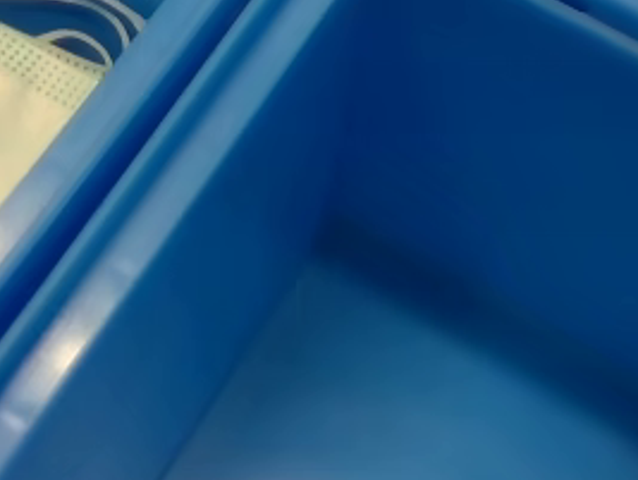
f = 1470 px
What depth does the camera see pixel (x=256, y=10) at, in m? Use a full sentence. In camera coordinates, pixel (x=256, y=10) has a depth of 0.250 m.
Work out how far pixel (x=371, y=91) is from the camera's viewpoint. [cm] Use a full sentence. Measured from the camera, pixel (x=371, y=91) is 30.3 cm away.
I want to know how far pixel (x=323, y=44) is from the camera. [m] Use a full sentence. The z-distance from the camera to pixel (x=323, y=44) is 0.264 m.
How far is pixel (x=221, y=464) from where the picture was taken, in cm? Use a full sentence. The depth of pixel (x=221, y=464) is 32.7 cm.
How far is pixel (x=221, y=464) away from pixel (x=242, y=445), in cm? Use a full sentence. The vector from pixel (x=221, y=464) to pixel (x=242, y=445) has a length of 0.7 cm.
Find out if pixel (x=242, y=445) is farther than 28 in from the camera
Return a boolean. False
